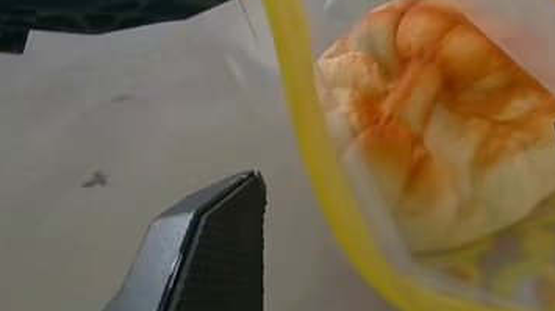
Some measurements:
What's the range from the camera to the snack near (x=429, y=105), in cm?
19.0 centimetres

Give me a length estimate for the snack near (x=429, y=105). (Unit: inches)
3.2 inches

